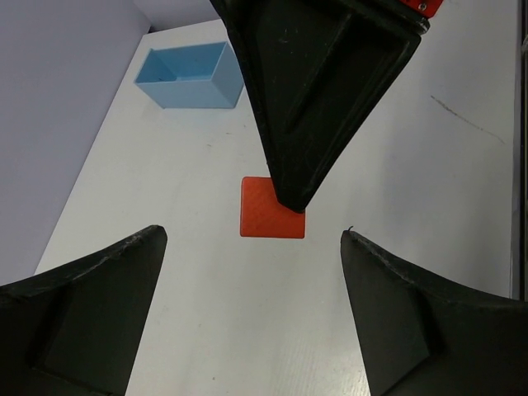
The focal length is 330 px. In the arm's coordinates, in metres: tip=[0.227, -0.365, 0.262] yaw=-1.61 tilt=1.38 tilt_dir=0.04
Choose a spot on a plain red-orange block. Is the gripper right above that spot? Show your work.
Plain red-orange block: at (265, 219)
Spot straight below the gripper: (250, 237)
Offset right in the picture ≈ 0.008 m
Offset up in the picture ≈ 0.008 m
Picture right, in the arm's axes = (cos(yaw), sin(yaw)) = (cos(-1.61), sin(-1.61)) = (-0.039, -0.999)
Picture up, in the arm's axes = (-sin(yaw), cos(yaw)) = (0.999, -0.039)
Move = offset right · picture right + offset up · picture up = 0.008 · (-0.039, -0.999) + 0.008 · (0.999, -0.039) = (0.008, -0.008) m
Target = tip + move = (0.227, -0.365) + (0.008, -0.008) = (0.235, -0.373) m
Distance to move = √(0.008² + (-0.008)²) = 0.011 m
Lined up (within 0.02 m)? 0.011 < 0.02, so yes
